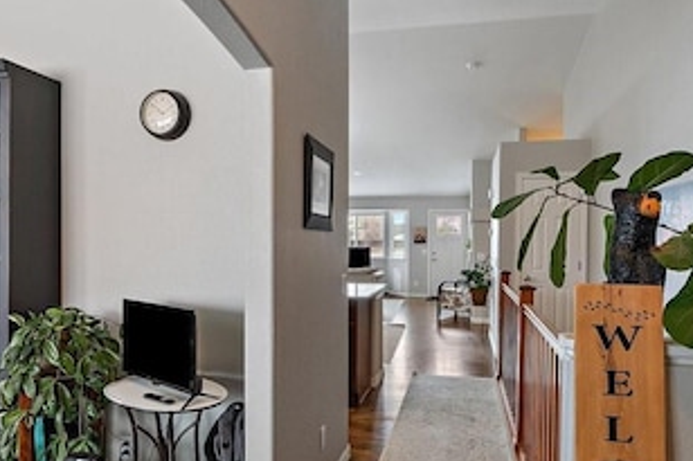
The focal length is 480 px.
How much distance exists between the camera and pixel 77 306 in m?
2.42

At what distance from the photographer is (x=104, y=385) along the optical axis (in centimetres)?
203

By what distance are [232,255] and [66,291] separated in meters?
0.91

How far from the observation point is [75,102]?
8.02 feet

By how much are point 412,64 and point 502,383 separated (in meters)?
3.34

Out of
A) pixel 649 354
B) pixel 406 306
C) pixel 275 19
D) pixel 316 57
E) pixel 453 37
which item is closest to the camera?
pixel 649 354

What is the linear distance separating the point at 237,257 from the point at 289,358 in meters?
0.58

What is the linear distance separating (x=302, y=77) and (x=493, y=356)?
4.29 metres

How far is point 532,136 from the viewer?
7397 millimetres

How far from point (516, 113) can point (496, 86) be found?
1024 millimetres

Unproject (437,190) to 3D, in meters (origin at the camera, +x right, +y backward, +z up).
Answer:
(2.08, -10.83, 0.90)

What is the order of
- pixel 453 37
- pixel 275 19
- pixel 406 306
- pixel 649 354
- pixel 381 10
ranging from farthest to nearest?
pixel 406 306 → pixel 453 37 → pixel 381 10 → pixel 275 19 → pixel 649 354

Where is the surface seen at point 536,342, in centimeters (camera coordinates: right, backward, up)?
(98, -242, -58)

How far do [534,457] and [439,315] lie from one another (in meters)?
5.71

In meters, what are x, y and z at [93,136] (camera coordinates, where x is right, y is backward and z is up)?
(-1.24, -2.42, 0.46)

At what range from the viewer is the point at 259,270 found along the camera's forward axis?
5.93ft

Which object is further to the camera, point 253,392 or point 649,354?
point 253,392

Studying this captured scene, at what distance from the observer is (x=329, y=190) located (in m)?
2.46

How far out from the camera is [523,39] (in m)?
4.53

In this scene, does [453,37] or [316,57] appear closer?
[316,57]

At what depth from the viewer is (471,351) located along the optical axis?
5.83 m

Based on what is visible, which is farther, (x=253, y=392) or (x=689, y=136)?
(x=689, y=136)

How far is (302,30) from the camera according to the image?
2062 millimetres
